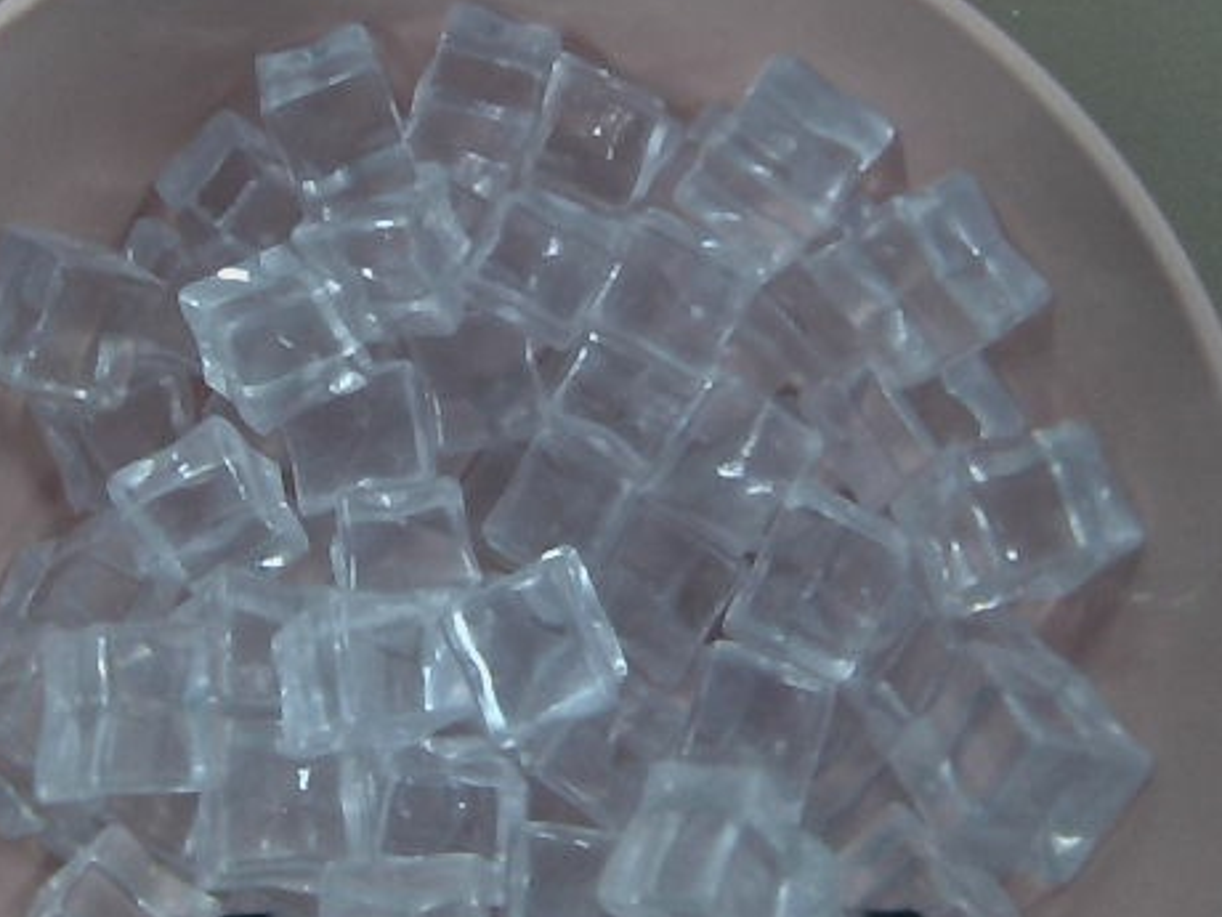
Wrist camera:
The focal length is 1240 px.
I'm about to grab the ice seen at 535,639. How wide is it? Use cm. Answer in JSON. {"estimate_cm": 2.3}
